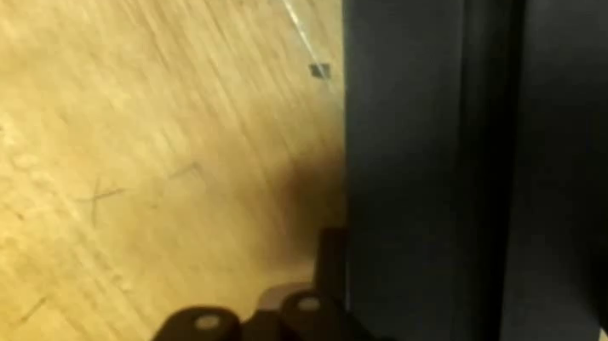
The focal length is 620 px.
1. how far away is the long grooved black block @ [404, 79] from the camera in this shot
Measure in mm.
133 mm
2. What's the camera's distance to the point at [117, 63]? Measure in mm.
157 mm
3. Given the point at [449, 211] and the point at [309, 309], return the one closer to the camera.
the point at [309, 309]
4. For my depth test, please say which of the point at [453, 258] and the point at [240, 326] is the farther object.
the point at [453, 258]
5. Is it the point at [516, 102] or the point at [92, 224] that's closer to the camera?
the point at [516, 102]
